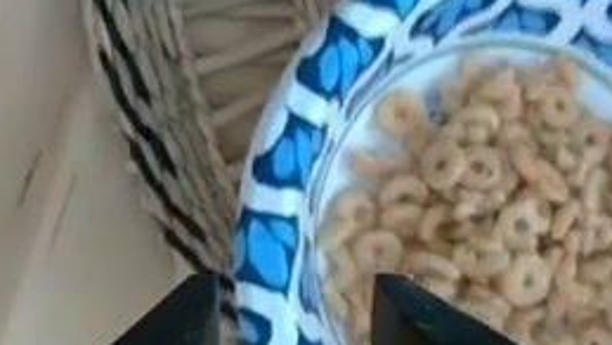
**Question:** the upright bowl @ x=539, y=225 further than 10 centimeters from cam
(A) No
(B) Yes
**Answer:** (B)

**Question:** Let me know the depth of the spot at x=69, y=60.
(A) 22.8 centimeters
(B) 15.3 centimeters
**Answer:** (A)

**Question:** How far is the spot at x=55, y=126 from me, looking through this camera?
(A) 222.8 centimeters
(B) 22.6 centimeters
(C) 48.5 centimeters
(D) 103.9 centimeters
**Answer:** (B)

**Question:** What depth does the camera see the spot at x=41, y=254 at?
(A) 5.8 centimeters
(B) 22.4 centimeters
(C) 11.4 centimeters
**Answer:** (B)

